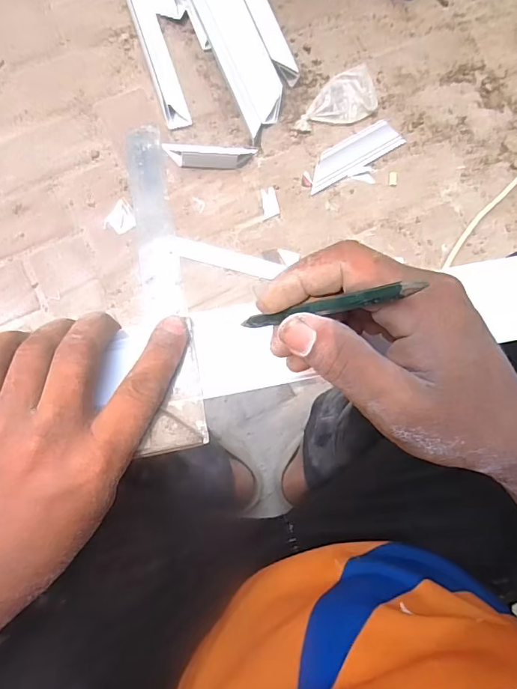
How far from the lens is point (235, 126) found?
847mm

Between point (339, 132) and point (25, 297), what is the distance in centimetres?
64.2

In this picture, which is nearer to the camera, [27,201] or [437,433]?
[437,433]

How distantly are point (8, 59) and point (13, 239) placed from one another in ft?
1.198

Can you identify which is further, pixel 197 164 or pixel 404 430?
pixel 197 164

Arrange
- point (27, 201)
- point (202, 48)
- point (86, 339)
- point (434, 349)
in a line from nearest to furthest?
point (434, 349)
point (86, 339)
point (27, 201)
point (202, 48)

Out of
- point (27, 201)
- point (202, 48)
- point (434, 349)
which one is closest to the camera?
point (434, 349)

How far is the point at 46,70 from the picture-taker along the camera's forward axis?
84.3 cm

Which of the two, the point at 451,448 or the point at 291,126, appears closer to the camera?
the point at 451,448

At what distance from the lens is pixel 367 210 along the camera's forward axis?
0.824 metres

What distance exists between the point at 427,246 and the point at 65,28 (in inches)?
31.58

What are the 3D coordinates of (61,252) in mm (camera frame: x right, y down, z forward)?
(-337, -157, 772)

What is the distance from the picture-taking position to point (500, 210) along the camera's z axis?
849mm

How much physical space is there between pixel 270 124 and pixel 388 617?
80.3cm

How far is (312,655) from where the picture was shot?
29.8 cm

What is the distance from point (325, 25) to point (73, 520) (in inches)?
39.98

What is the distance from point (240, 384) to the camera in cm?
27.7

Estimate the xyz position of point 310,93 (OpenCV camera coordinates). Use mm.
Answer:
(100, -483, 867)

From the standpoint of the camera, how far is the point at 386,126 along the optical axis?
82.1cm

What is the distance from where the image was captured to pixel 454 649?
0.883ft

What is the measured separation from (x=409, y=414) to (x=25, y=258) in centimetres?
75.1

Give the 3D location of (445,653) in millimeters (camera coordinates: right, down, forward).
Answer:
(112, 185, 269)

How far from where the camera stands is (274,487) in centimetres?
71.2
